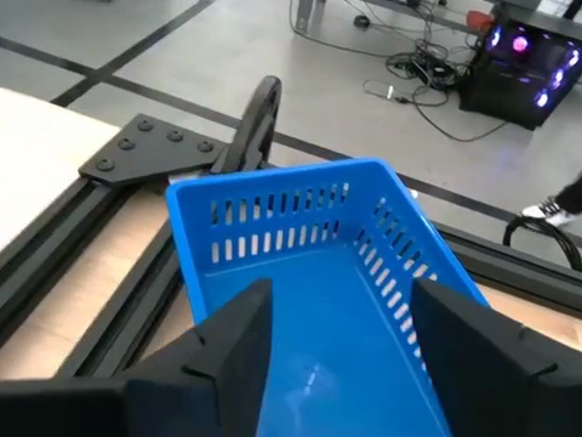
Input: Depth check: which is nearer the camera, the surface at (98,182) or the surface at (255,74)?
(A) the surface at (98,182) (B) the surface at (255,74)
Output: (A) the surface at (98,182)
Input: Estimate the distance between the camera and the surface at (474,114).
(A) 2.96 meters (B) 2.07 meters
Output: (B) 2.07 meters
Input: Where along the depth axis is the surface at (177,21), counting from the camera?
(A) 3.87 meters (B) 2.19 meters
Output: (B) 2.19 meters
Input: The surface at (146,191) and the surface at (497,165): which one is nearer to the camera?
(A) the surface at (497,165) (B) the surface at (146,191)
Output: (B) the surface at (146,191)
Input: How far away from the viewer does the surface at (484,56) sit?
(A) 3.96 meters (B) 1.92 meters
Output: (B) 1.92 meters
